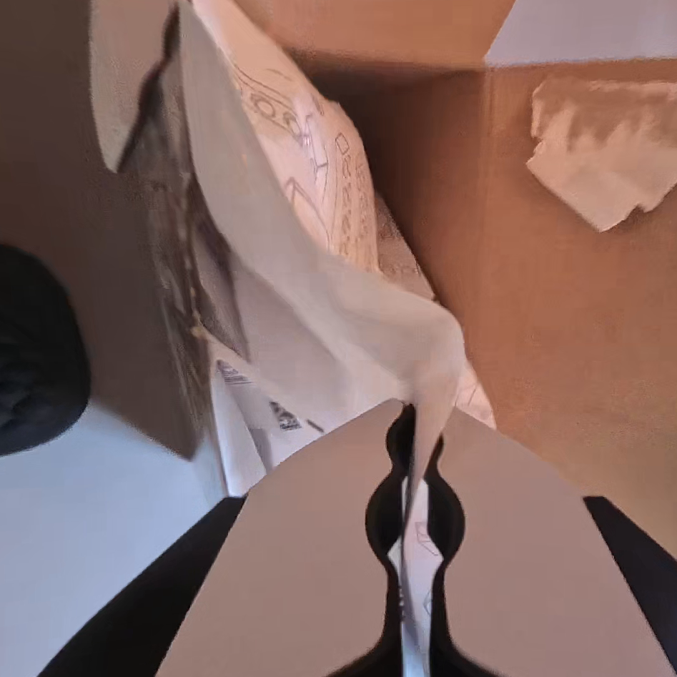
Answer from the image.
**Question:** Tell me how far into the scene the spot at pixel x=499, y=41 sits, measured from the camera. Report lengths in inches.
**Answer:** 17.0 inches.

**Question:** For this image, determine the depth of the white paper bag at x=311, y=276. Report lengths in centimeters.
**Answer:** 11.9 centimeters.

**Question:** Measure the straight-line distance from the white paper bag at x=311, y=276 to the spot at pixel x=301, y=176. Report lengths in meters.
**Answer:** 0.025 meters.

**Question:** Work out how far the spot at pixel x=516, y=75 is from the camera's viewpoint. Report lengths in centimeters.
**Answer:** 16.3 centimeters.

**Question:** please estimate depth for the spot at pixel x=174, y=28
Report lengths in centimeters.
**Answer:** 20.1 centimeters.

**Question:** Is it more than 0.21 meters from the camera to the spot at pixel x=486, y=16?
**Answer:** No.

